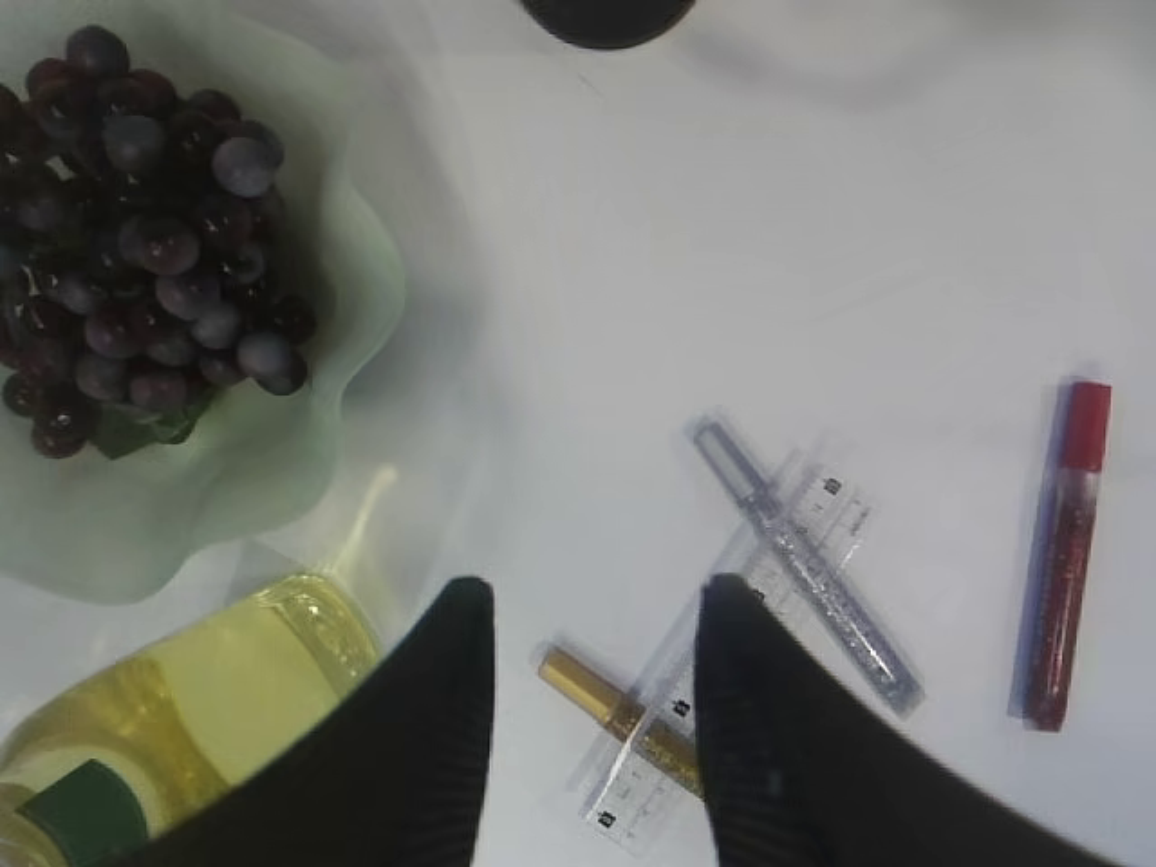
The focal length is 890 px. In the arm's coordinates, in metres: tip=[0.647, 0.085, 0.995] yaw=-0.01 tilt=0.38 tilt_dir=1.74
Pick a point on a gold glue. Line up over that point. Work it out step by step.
Gold glue: at (624, 710)
Going straight down, the gripper lands at: (629, 492)
Gap right in the image ~ -0.001 m
Gap up in the image ~ -0.082 m
Image right, in the arm's axes = (cos(yaw), sin(yaw)) = (cos(-0.01), sin(-0.01)) = (1.000, -0.010)
Image up, in the arm's axes = (-sin(yaw), cos(yaw)) = (0.010, 1.000)
Move = gap right * image right + gap up * image up = -0.001 * (1.000, -0.010) + (-0.082) * (0.010, 1.000) = (-0.002, -0.082) m
Target = tip + move = (0.647, 0.085) + (-0.002, -0.082) = (0.645, 0.003) m
Distance to move = sqrt((-0.002)**2 + (-0.082)**2) = 0.082 m
Lined up before moving (within 0.02 m)? 0.082 >= 0.02, so no
